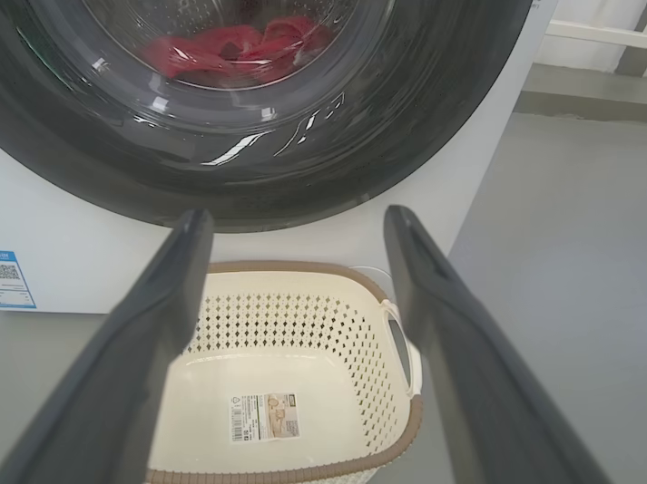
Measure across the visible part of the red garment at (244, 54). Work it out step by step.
Real size ≈ 18.8 cm
Endpoints: (156, 68), (328, 42)
Size in the image = √((328 − 156)² + (68 − 42)²) = 174 px
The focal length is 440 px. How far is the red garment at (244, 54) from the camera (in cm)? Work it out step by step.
Distance = focal length × real size ÷ size in the image = 440 × 18.8 ÷ 174 = 47.5 cm
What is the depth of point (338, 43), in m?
0.420
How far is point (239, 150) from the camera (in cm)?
41.2
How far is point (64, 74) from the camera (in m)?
0.377
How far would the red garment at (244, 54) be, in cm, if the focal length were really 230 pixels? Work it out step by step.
Distance = focal length × real size ÷ size in the image = 230 × 18.8 ÷ 174 = 24.9 cm
